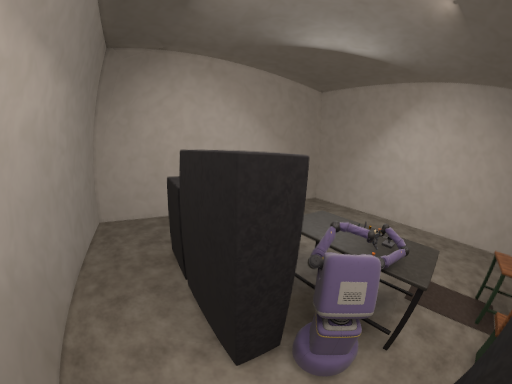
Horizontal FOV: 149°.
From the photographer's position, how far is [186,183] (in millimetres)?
1612

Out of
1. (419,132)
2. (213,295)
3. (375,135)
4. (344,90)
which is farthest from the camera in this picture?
(344,90)

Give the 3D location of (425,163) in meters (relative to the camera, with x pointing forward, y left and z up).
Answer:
(3.856, -4.528, 0.761)

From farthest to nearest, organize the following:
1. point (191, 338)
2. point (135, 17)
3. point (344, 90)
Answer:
1. point (344, 90)
2. point (135, 17)
3. point (191, 338)

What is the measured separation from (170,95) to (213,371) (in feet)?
16.168

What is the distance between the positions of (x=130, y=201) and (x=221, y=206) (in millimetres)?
4000

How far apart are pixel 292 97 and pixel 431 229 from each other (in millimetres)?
5812

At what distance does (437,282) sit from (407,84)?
16.816ft

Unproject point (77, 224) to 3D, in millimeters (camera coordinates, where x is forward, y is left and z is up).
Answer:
(2104, 2723, -496)

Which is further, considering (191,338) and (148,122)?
(148,122)

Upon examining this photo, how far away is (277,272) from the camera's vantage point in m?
1.094

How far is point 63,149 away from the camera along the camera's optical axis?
1.652 m

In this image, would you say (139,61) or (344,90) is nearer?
(139,61)

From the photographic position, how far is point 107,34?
2233mm

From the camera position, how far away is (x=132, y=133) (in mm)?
3651

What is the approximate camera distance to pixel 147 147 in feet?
12.849

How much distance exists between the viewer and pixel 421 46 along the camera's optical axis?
2.075 metres

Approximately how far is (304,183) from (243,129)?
4468 mm

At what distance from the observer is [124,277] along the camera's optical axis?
2.019 meters

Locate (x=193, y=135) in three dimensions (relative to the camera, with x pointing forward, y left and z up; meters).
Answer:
(4.464, 1.509, 1.364)

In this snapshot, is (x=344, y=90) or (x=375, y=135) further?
(x=344, y=90)

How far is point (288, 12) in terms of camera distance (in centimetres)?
229.9

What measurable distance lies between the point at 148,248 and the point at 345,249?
2927 mm
